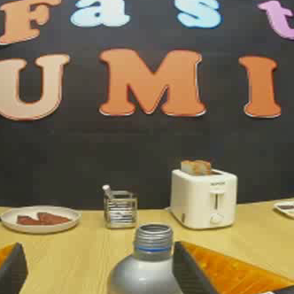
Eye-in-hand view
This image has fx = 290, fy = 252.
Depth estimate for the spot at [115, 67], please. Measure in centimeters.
82.8

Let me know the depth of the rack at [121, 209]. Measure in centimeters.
63.9

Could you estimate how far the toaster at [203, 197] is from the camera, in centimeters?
60.3

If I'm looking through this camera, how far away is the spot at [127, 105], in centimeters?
83.0

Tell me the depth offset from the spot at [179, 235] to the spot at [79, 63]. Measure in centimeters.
23.8

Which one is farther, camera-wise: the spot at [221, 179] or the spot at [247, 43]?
spot at [247, 43]

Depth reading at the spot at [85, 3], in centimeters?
82.5

